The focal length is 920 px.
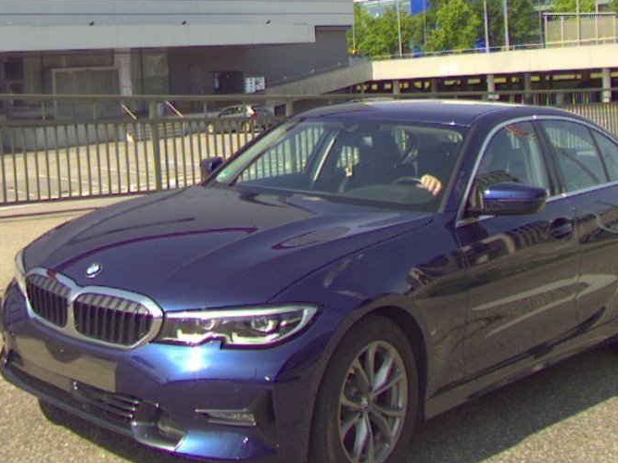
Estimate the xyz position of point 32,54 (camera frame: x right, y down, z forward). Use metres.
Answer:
(-14.51, -8.99, 47.32)

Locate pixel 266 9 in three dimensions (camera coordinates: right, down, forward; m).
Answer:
(-2.54, -13.93, 60.87)

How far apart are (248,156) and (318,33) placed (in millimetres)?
61748

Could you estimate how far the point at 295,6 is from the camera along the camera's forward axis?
62979mm

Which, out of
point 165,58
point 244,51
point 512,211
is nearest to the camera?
point 512,211

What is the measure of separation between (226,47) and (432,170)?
54.7 meters

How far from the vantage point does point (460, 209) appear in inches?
177

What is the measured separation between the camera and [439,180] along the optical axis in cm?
505

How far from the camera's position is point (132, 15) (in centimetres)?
5230

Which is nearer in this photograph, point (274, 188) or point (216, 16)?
point (274, 188)

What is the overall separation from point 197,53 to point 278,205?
5441 centimetres

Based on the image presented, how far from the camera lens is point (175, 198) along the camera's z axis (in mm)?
4730

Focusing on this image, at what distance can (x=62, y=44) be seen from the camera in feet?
141

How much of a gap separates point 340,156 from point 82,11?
46.6m

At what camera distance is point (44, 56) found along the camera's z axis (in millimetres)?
48474

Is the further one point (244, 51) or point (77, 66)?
point (244, 51)

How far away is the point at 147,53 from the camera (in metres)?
54.2

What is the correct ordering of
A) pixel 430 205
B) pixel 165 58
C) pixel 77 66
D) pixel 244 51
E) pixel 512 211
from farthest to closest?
1. pixel 244 51
2. pixel 165 58
3. pixel 77 66
4. pixel 512 211
5. pixel 430 205

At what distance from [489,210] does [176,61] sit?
174 ft

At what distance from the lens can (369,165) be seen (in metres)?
6.19

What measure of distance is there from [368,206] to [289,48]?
2380 inches

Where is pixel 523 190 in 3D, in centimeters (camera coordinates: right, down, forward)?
(93, -19, 449)

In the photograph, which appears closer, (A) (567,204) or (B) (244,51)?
(A) (567,204)
